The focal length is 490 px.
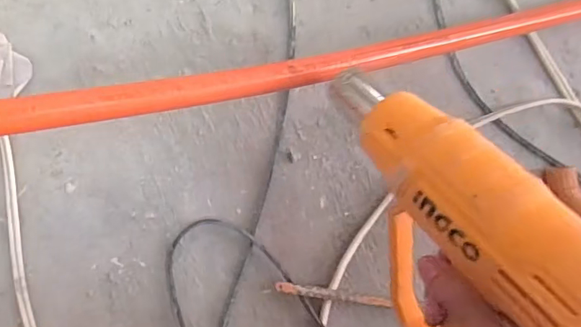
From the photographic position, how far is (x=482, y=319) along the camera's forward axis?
0.346 m

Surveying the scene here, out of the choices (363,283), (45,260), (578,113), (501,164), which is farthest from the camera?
(578,113)

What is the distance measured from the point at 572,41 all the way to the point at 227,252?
511mm

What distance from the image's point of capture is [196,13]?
1.926 feet

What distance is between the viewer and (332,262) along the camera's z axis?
1.914ft

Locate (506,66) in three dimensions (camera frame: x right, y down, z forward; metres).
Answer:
(0.256, -0.121, 0.643)

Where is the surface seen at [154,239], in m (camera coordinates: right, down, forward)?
(-0.159, 0.087, 0.544)

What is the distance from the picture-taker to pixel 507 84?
643 millimetres

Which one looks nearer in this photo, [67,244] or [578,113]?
[67,244]

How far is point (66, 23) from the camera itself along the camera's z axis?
0.555 m

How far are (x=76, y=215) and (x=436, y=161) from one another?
15.56 inches

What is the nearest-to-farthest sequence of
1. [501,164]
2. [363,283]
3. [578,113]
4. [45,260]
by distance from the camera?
[501,164]
[45,260]
[363,283]
[578,113]

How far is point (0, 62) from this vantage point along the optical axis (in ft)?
1.701

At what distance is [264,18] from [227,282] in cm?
32.2

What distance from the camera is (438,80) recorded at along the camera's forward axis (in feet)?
2.083

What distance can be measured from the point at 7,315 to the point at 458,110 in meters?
0.581

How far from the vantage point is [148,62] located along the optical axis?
0.567 metres

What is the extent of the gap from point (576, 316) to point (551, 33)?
0.488m

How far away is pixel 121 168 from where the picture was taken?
544mm

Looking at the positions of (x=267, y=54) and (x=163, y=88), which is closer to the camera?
(x=163, y=88)

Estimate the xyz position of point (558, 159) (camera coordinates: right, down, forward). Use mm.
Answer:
(319, -7, 664)

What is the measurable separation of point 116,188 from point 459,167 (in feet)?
1.224
